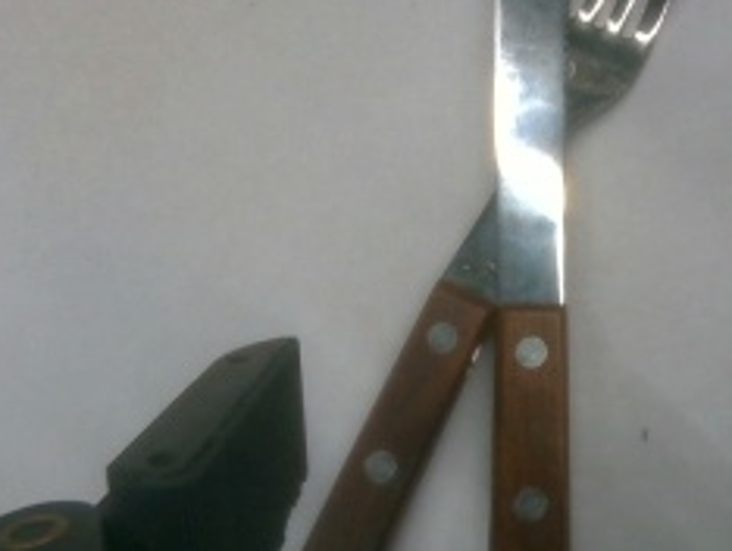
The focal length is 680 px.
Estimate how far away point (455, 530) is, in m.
0.137
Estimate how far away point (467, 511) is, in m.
0.137
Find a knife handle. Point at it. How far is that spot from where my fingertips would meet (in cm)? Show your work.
Where the fingertips would meet: at (522, 372), depth ~ 11.2 cm
Knife handle: at (530, 483), depth ~ 12.6 cm
Forward = object depth - fingertip depth = 12.6 - 11.2 = 1.4 cm
Right of the fingertips ~ 0.3 cm
Down from the fingertips ~ 2.1 cm
Total distance = sqrt(forward**2 + right**2 + down**2) = sqrt(1.4**2 + 0.3**2 + 2.1**2) = 2.5 cm
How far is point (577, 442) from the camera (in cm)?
13.7
